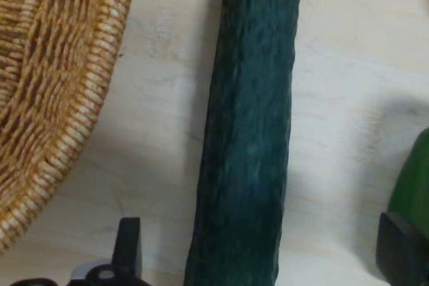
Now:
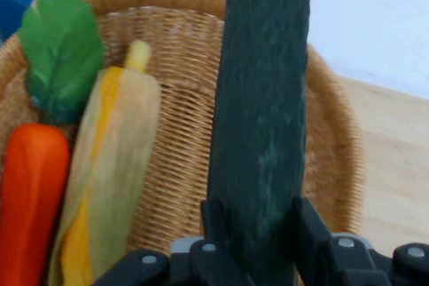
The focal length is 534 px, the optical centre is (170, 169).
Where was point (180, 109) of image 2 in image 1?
out of view
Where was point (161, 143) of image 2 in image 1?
out of view
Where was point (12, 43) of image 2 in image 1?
out of view
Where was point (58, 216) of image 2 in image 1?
out of view
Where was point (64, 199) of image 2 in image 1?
out of view
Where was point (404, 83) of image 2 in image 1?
out of view
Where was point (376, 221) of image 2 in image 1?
out of view
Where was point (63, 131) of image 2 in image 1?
out of view
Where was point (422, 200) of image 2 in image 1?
out of view
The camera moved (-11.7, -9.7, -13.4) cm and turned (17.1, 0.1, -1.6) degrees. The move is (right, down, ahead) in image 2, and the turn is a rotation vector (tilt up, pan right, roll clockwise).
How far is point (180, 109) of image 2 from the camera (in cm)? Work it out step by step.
Match in image 1: out of view, so can't triangulate
Estimated depth ~ 44.0 cm
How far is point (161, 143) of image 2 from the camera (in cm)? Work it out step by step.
Match in image 1: out of view, so can't triangulate
Estimated depth ~ 42.7 cm
